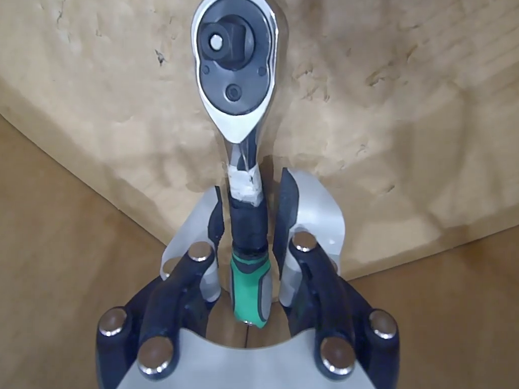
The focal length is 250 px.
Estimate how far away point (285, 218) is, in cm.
11.0
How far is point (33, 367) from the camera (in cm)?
11.8
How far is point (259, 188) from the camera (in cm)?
11.5
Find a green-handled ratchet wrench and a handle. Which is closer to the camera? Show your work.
Green-handled ratchet wrench: at (239, 30), depth: about 7.8 cm
Handle: at (250, 280), depth: about 13.9 cm
Depths: 7.8 < 13.9
Closer to the camera: green-handled ratchet wrench
